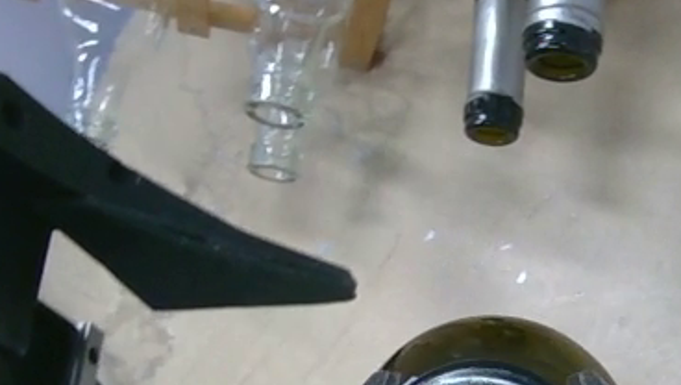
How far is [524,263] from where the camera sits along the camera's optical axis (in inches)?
17.26

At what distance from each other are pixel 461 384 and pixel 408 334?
1.226 ft

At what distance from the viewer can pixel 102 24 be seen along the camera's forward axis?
19.78 inches

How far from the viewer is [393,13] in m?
0.57

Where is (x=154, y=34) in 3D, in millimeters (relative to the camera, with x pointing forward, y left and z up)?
(520, 106, 91)

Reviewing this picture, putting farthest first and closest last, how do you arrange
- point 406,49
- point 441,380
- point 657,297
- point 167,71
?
point 167,71, point 406,49, point 657,297, point 441,380

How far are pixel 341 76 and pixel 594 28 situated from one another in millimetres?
319

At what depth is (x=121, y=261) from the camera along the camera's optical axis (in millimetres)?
260

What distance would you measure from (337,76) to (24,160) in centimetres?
37.8

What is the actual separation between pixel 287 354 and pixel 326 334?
33mm

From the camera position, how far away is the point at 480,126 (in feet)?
1.25

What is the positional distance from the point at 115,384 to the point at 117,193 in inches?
16.94

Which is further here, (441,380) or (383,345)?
(383,345)

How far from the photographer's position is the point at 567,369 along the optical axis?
0.12 metres

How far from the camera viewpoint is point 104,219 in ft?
0.79

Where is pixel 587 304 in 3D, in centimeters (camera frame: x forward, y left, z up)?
(40.5, -12.9, -5.8)

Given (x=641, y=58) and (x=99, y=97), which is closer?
(x=641, y=58)

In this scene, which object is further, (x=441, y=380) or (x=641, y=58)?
(x=641, y=58)

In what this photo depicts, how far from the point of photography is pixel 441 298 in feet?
1.53

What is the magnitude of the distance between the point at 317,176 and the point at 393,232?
84mm

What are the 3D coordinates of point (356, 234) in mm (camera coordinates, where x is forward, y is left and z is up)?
(526, -11, -27)

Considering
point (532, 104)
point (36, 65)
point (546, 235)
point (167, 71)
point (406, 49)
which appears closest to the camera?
point (546, 235)

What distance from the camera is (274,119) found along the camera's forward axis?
393 millimetres
